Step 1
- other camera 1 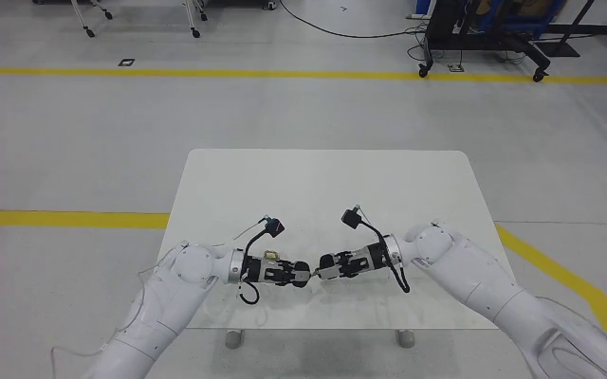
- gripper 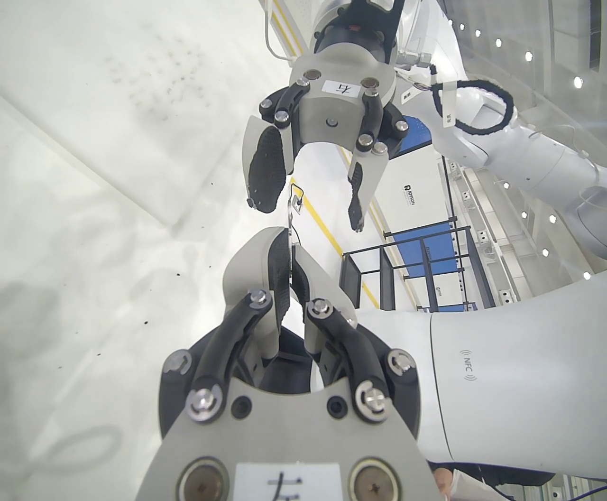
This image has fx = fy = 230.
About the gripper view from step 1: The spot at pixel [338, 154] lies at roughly 318 cm from the camera.
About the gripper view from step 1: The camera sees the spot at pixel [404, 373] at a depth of 7 cm.
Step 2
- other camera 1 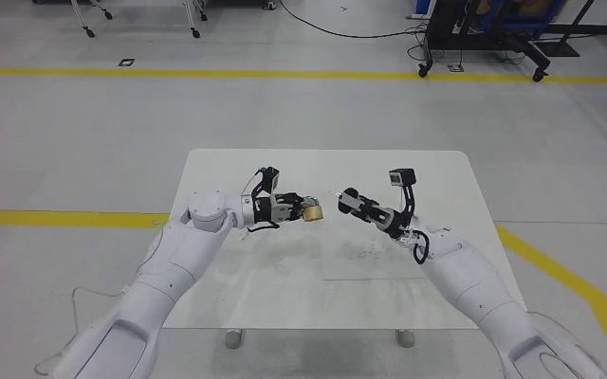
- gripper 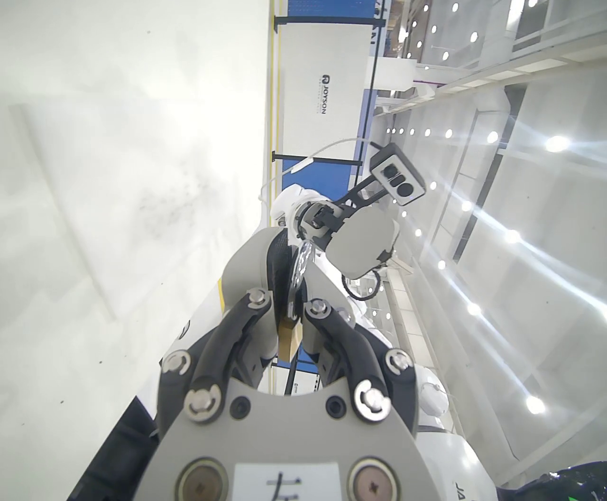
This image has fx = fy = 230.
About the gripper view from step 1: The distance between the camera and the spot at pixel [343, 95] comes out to 14 cm.
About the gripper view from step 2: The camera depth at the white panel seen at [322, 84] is 265 cm.
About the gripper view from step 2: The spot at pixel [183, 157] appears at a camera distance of 29 cm.
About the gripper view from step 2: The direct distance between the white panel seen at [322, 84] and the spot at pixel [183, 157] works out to 305 cm.
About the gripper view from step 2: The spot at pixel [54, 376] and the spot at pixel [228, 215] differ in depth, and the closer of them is the spot at pixel [54, 376].
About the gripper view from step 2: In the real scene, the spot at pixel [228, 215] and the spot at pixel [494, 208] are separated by 792 cm, point to point.
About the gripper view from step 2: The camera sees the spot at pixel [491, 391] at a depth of 536 cm.
